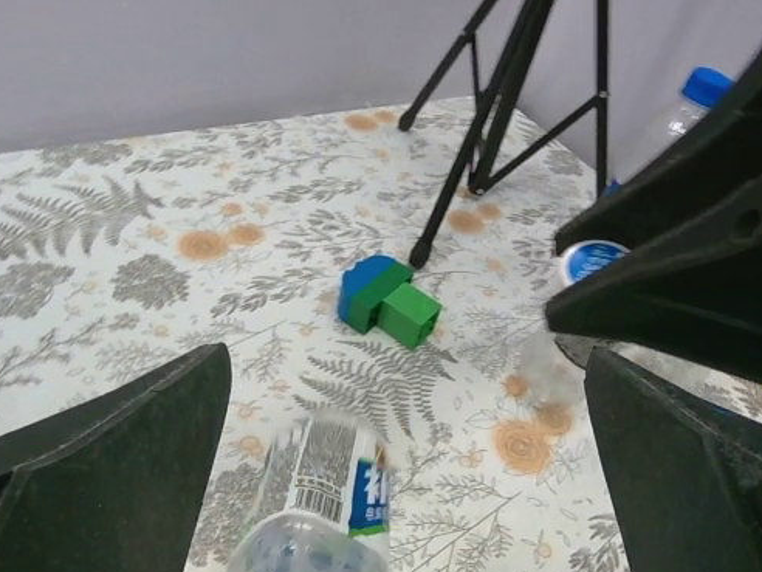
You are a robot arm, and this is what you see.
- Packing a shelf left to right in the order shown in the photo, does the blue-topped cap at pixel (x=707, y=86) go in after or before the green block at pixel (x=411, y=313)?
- After.
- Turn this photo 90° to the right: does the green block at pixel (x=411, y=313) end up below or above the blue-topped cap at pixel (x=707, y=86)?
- Above.
